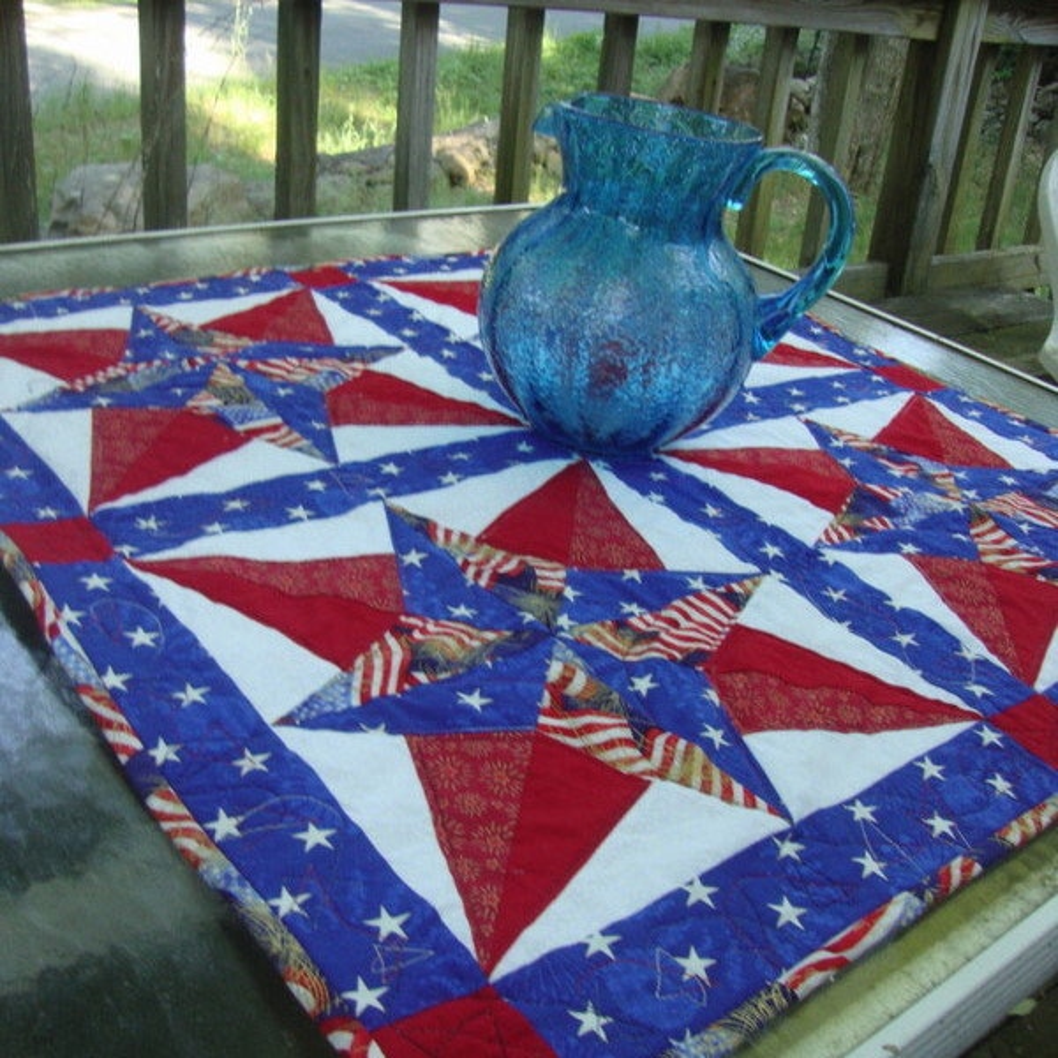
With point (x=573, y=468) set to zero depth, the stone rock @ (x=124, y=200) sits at two hundred sixty-seven centimetres.
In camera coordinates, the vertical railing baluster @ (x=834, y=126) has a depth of three hundred forty centimetres.
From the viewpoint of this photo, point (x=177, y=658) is one hundred fifty-four centimetres away.
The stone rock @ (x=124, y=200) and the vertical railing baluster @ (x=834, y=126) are one hundred eighty-nine centimetres apart.
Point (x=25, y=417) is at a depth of one hundred seventy-eight centimetres.
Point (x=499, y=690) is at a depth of one hundred fifty-five centimetres.
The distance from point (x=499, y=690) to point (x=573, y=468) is thirty-four centimetres.
